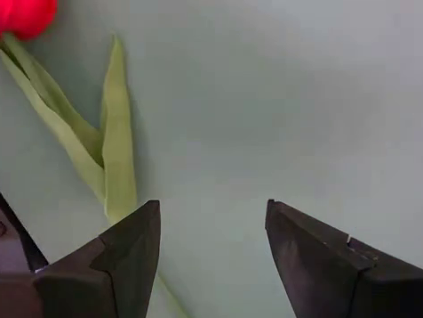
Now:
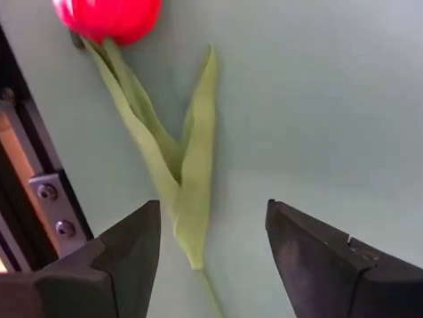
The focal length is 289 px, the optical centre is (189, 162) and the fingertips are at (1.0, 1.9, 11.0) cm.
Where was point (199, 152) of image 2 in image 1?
[118, 136]
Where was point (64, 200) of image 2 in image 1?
out of view
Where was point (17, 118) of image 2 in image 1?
out of view
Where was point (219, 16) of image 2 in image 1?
[118, 7]
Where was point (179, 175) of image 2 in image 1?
[101, 160]
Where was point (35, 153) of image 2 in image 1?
out of view
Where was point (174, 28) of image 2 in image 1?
[76, 20]
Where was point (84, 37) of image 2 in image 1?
out of view
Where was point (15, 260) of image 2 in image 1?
out of view
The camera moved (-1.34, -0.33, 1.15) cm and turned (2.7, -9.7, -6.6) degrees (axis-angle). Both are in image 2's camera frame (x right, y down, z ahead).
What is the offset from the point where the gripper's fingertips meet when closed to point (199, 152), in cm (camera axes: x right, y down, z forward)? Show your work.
In image 1: (118, 136)
Lens distortion: small
Corrected for the turn = (118, 136) rotated by (-2.7, 9.7, 6.6) degrees = (171, 145)
Parallax in x = 171 - 199 = -28 px
Pixels from centre = 171 - 189 = -18 px
Depth = (focal length * move right - pixels from centre * move ahead) / parallax = (289 * (-1.34) - (-18) * 1.15) / (-28) = (-387.26 - (-20.7)) / (-28) = -366.56 / (-28) = 13.1 cm
Right of the camera = (x - centre x) * depth / focal length = (199 - 189) * 13.1 / 289 = 0.5 cm
Down from the camera = (y - centre y) * depth / focal length = (152 - 162) * 13.1 / 289 = -0.5 cm
Offset = (right, down, depth) - fingertips = (0.5, -0.5, 13.1) - (1.0, 1.9, 11.0) = (-0.5, -2.4, 2.1) cm
Would closing now pinch that exact spot? no
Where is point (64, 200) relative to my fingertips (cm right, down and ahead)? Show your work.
In image 1: out of view, so can't triangulate
Depth by eye: about 13.8 cm
Right of the camera = (x - centre x) * depth / focal length = (64 - 189) * 13.8 / 289 = -6.0 cm
Down from the camera = (y - centre y) * depth / focal length = (200 - 162) * 13.8 / 289 = 1.8 cm
Offset = (right, down, depth) - fingertips = (-6.0, 1.8, 13.8) - (1.0, 1.9, 11.0) = (-7.0, -0.1, 2.8) cm
Would closing now pinch that exact spot? no
